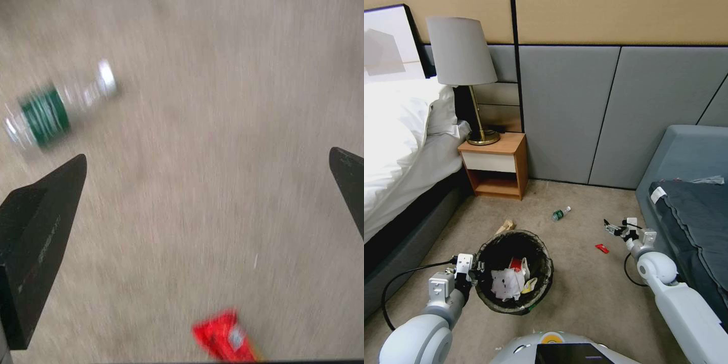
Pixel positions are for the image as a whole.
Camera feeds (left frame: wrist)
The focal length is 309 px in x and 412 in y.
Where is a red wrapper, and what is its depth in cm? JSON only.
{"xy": [224, 338], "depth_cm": 32.4}
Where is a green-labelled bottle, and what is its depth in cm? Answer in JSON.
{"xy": [49, 116], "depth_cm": 45.7}
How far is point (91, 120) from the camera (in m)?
0.508
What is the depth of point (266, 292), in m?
0.354
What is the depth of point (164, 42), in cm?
60.3
